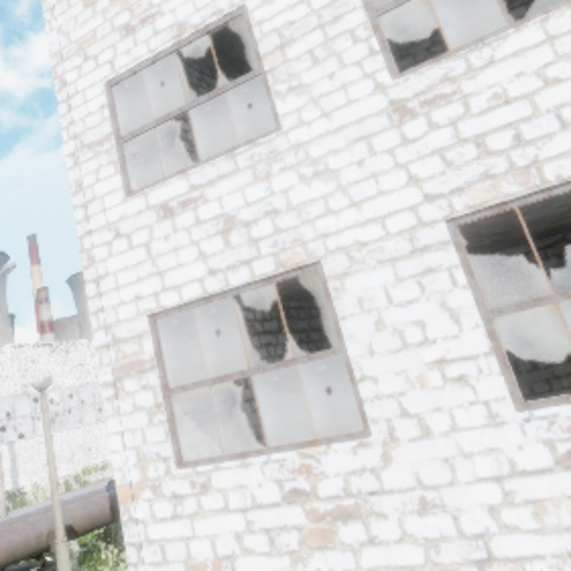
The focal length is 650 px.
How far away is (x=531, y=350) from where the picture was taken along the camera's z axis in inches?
654

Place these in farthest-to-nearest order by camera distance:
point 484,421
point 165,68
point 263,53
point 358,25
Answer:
point 165,68, point 263,53, point 358,25, point 484,421

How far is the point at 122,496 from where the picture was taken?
9.99 m

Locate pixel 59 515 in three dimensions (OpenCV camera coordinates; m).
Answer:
(-3.02, 2.94, 9.05)

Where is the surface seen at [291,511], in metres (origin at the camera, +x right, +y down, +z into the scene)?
(-0.02, 2.63, 8.86)

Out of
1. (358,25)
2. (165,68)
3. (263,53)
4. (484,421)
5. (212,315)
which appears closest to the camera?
(484,421)

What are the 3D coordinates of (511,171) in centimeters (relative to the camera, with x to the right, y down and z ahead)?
(249, -135, 772)

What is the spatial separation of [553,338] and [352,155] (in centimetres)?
972

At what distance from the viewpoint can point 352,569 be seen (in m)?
8.54

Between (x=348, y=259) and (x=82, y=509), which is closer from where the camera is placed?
(x=348, y=259)

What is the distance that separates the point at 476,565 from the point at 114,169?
6.94 meters

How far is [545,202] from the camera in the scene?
11.5 m

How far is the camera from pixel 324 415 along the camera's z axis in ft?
53.6

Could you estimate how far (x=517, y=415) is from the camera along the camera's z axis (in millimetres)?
7769

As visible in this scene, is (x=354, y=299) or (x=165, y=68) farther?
(x=165, y=68)

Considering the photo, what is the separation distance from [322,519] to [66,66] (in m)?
8.09

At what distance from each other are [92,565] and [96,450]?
1226 inches

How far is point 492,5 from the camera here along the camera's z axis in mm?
16710

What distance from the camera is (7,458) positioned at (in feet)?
118

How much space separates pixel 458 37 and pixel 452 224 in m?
11.1

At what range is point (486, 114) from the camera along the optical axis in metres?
7.81

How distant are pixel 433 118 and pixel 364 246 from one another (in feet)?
5.84

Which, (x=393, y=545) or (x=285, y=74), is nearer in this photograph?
(x=393, y=545)
